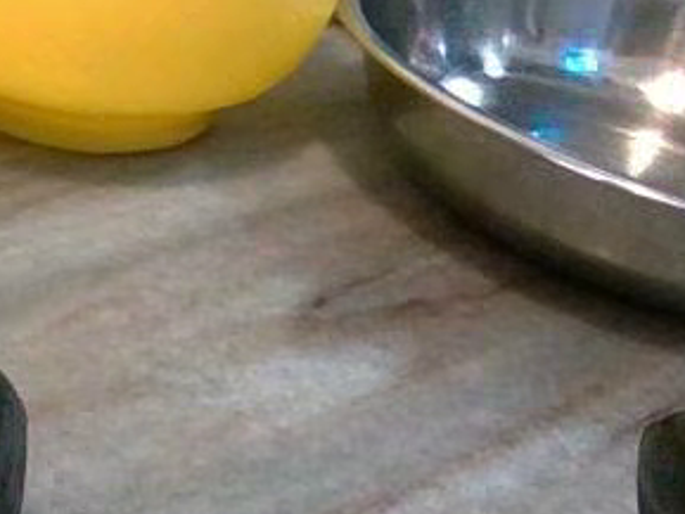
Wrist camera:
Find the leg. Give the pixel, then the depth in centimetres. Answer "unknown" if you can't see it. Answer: unknown
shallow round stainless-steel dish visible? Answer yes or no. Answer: Yes.
